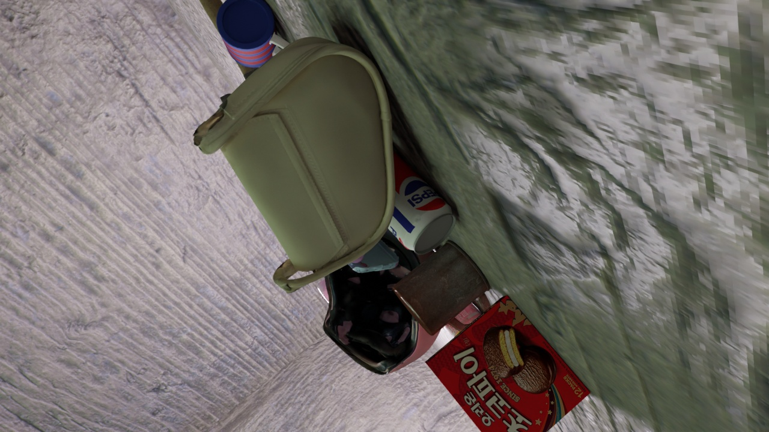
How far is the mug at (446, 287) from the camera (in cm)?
76.4
